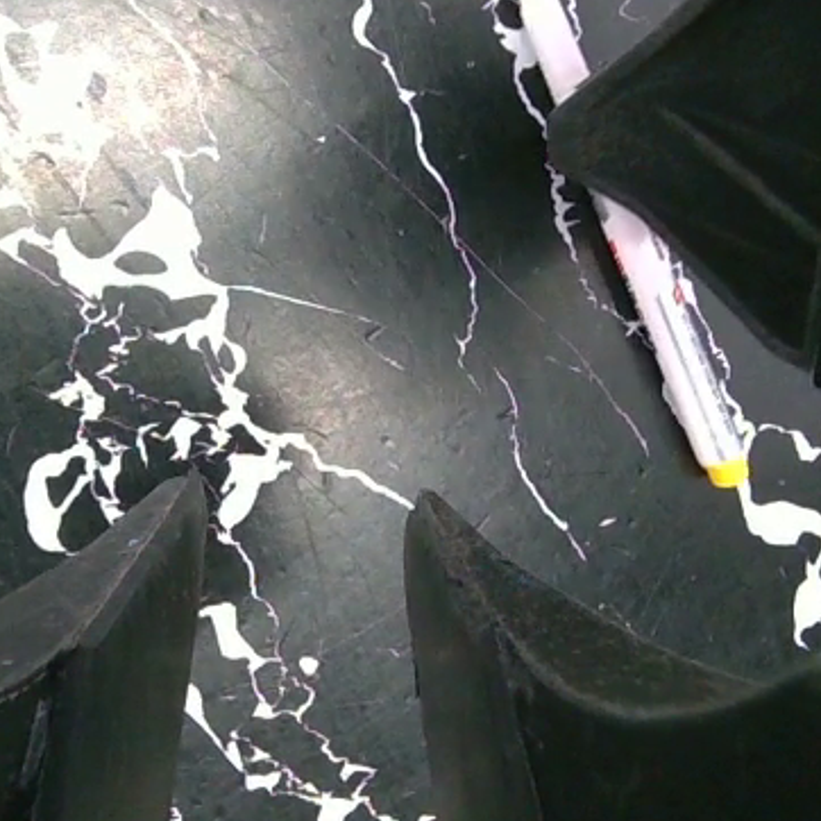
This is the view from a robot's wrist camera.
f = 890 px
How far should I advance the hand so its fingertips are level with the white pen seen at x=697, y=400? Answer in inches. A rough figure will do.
That'd be 2 in.
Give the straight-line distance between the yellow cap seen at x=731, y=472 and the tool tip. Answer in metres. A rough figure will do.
Approximately 0.12 m.
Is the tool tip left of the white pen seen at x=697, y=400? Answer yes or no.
Yes.
